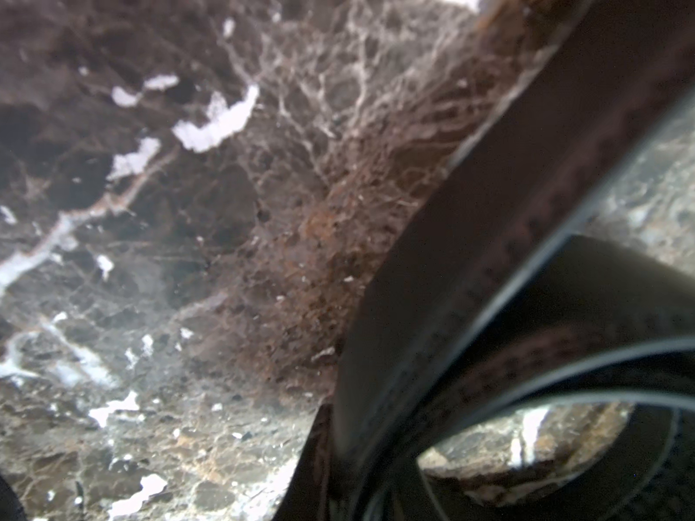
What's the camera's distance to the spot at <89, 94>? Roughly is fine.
The depth is 61mm.
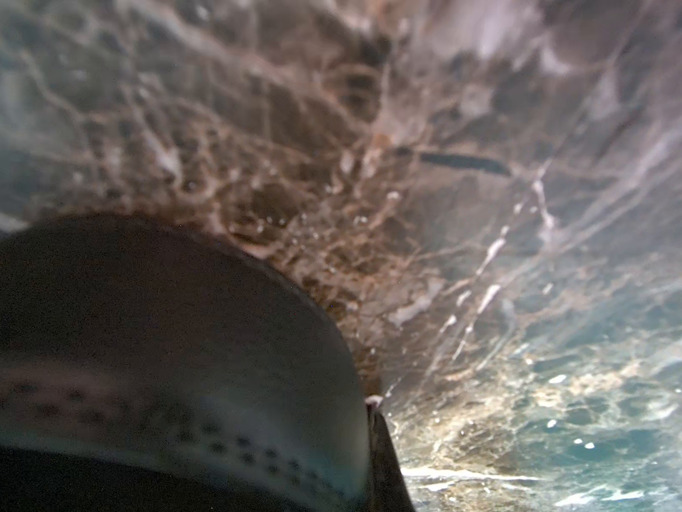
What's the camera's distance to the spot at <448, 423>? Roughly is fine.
The depth is 97mm.
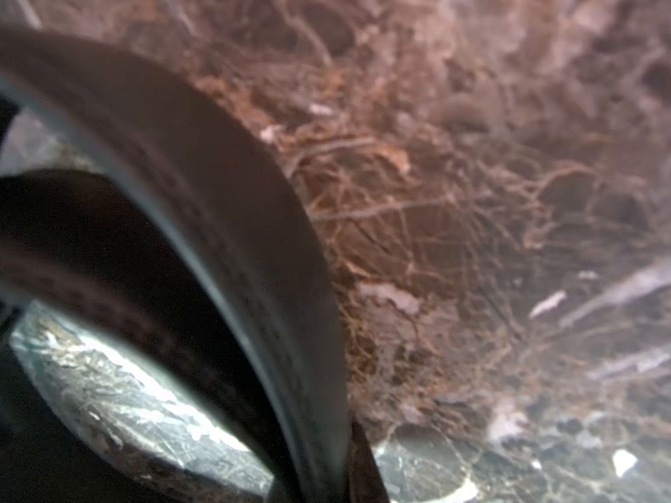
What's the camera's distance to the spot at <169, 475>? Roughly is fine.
The depth is 119mm.
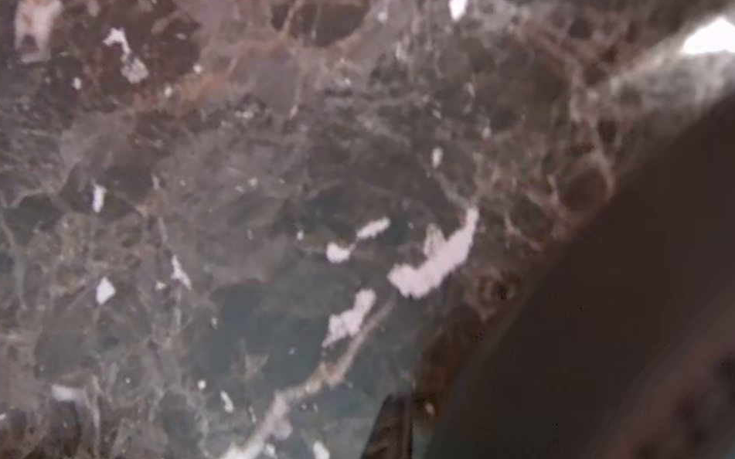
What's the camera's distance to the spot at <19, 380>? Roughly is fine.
The depth is 150mm.
